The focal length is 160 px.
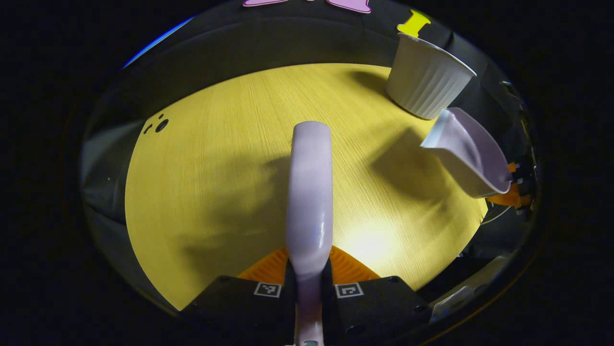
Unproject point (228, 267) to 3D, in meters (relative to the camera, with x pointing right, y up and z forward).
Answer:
(-0.094, -0.126, 0.136)

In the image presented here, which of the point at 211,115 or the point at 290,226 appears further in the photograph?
the point at 211,115

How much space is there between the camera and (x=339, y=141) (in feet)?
0.701

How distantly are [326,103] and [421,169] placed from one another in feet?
0.689

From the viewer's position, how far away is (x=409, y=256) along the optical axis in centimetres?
14.8

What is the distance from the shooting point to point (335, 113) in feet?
0.778

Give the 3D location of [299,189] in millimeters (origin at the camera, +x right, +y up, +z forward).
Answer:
(-5, -11, 108)

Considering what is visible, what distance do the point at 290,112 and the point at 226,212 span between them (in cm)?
19.4

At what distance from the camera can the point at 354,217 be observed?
6.68 inches

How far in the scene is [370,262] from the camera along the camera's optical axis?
0.147m

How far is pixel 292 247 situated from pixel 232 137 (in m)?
0.191

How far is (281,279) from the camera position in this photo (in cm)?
7.9

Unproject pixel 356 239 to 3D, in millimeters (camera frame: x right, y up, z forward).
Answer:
(58, -85, 159)

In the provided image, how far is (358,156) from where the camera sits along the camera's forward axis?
0.204 m

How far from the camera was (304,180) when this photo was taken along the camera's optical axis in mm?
108

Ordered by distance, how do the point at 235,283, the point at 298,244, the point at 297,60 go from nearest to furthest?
the point at 235,283
the point at 298,244
the point at 297,60

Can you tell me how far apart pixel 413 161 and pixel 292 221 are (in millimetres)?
222

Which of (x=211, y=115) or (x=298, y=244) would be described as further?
(x=211, y=115)

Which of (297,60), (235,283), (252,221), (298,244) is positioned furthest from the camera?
(297,60)

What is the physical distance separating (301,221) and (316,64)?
42.6 cm

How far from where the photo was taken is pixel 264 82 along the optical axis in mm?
262

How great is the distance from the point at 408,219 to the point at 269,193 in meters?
0.189

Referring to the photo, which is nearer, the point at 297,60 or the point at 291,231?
the point at 291,231
